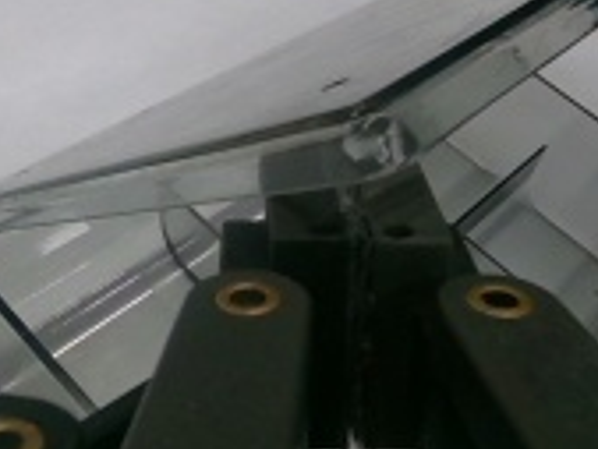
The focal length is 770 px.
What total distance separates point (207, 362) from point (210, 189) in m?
0.03

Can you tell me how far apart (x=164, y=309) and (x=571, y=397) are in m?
0.16

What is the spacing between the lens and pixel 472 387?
69 mm

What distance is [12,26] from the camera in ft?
0.89

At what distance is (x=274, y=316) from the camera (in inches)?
2.98

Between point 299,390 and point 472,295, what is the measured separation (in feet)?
0.08

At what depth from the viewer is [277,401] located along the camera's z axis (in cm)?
6.4

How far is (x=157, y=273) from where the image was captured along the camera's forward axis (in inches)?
8.65

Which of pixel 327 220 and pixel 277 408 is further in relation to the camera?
pixel 327 220

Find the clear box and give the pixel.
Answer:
[592, 242]

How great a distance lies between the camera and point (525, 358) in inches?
2.72

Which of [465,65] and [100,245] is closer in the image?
[465,65]

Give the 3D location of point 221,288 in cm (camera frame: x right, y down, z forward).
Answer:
(-0.8, 0.7, 8.1)

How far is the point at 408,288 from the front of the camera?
8.4cm

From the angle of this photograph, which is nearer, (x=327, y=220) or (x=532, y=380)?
(x=532, y=380)

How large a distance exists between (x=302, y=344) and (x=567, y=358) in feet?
0.08

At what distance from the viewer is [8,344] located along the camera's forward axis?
161mm

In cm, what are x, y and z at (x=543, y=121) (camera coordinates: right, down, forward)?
(8.1, -3.4, 25.7)
